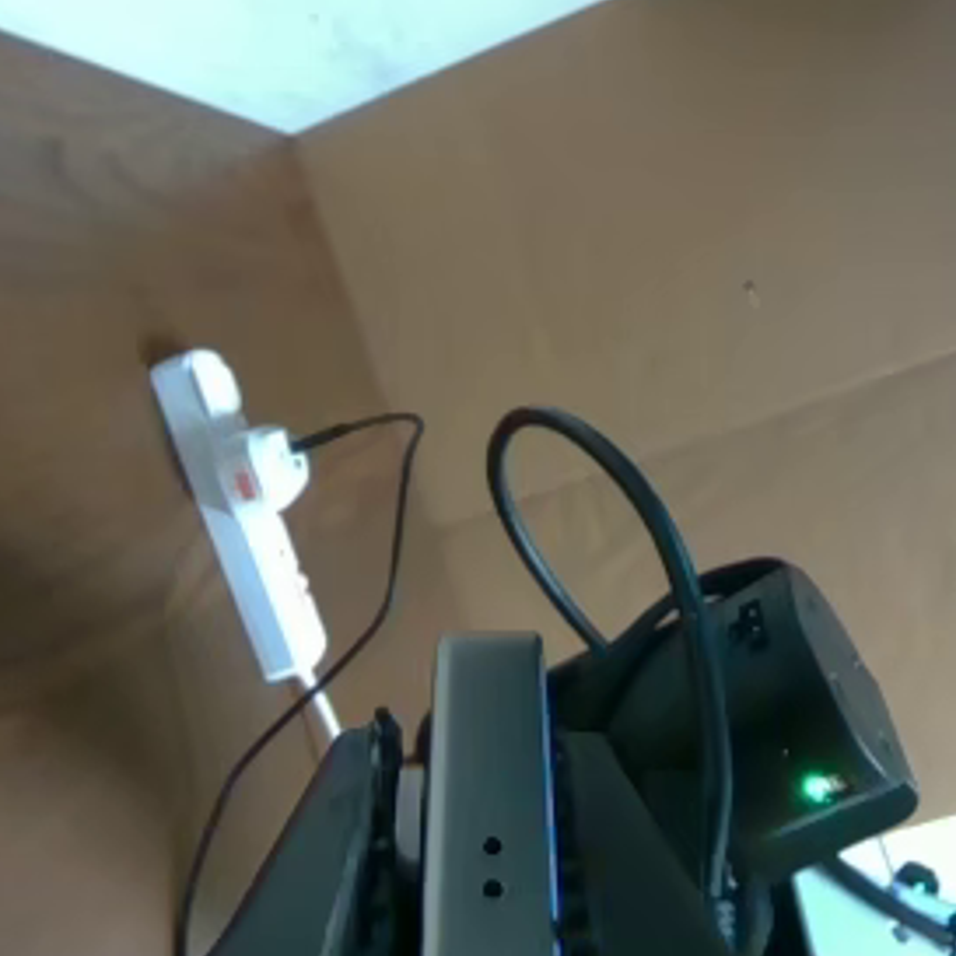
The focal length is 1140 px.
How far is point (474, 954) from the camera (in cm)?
7.2
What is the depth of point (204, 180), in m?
0.884
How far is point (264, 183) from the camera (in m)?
1.014
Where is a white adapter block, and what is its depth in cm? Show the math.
Pixel: (239, 460)
Edge pixels: (200, 351), (320, 657)
Size in the image = √((320 - 200)² + (657 - 351)²) = 329 px
True size ≈ 21.0 cm
Distance = focal length · true size / size in the image = 1140 · 21.0 / 329 = 72.8 cm
